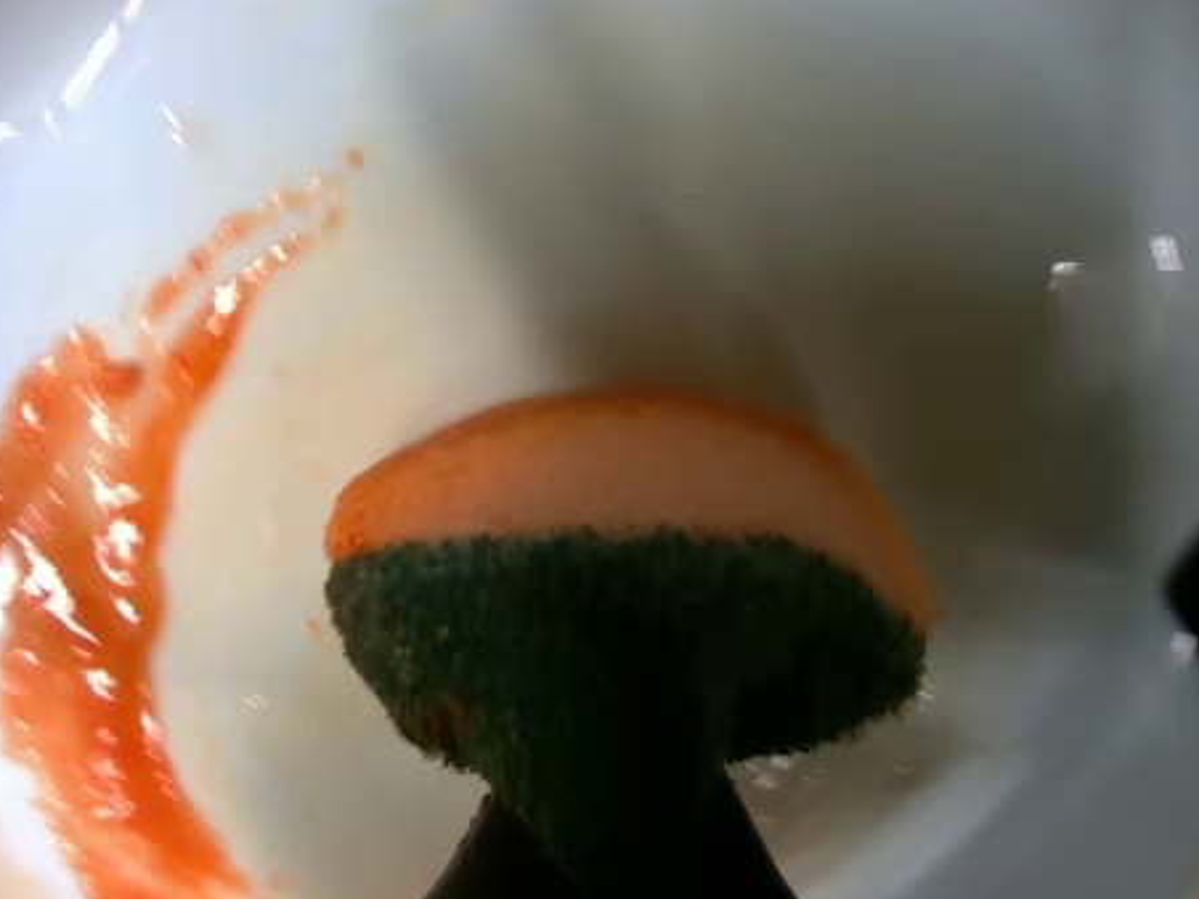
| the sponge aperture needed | 2.1 in. |
